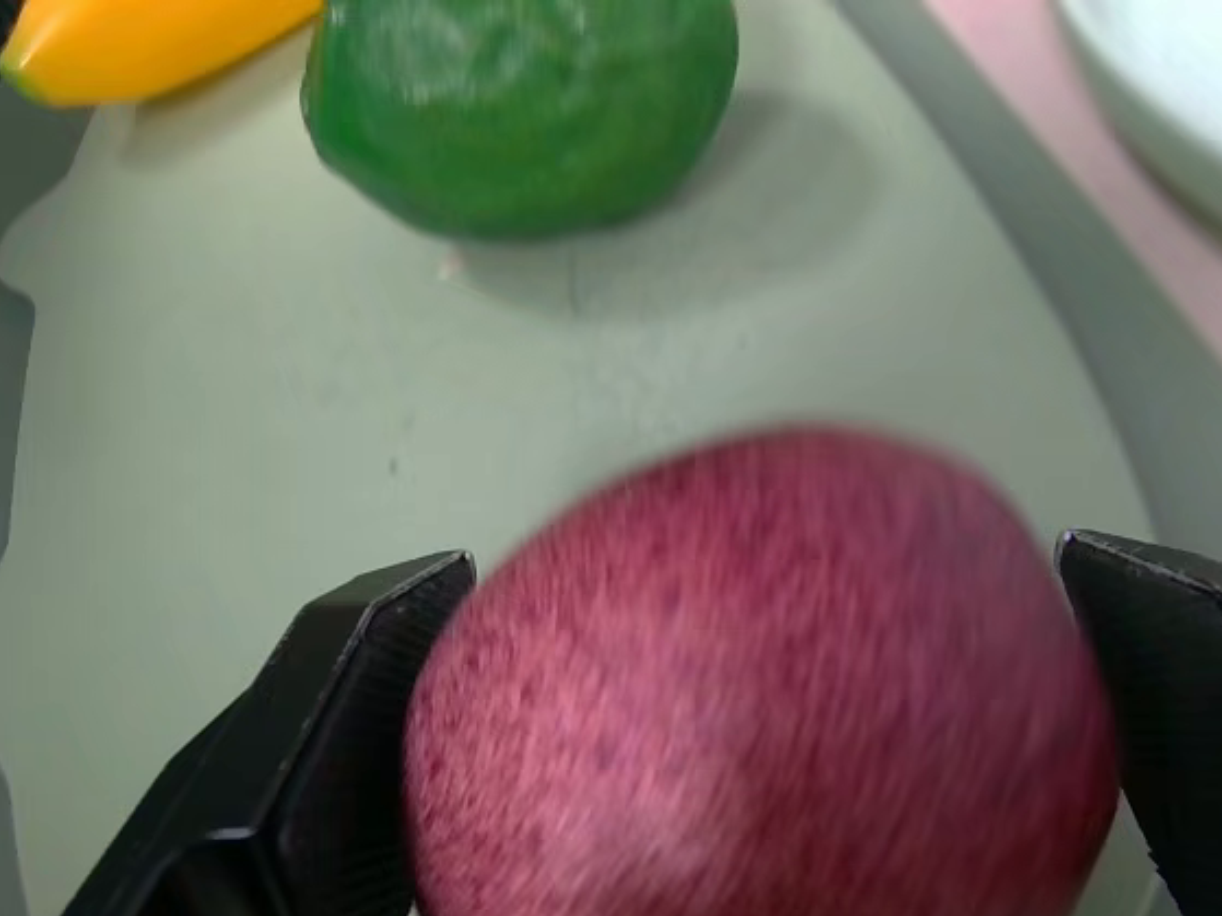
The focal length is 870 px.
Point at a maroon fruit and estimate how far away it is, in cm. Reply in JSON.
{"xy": [766, 781], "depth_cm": 6.0}
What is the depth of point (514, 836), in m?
0.063
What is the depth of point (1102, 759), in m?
0.068
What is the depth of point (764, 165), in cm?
16.2
